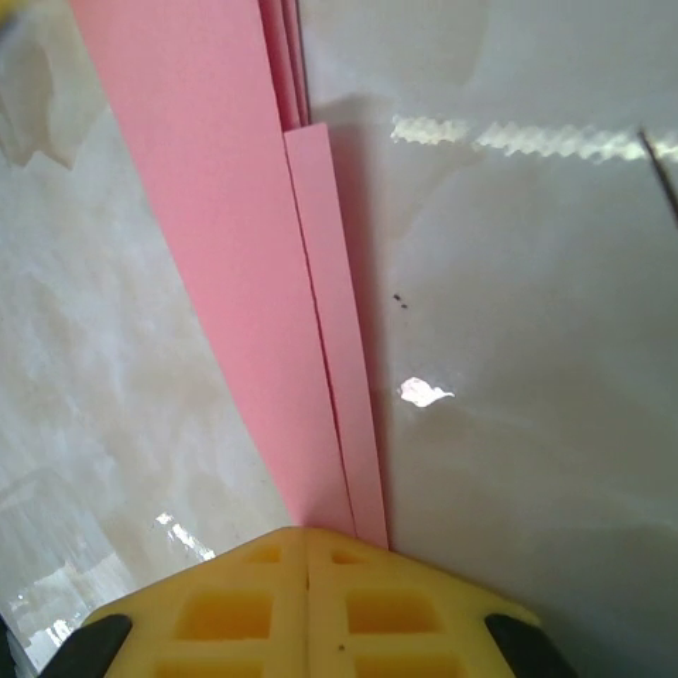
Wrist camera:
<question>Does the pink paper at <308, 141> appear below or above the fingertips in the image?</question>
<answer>above</answer>
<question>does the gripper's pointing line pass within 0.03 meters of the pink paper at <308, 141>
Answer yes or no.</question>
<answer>no</answer>
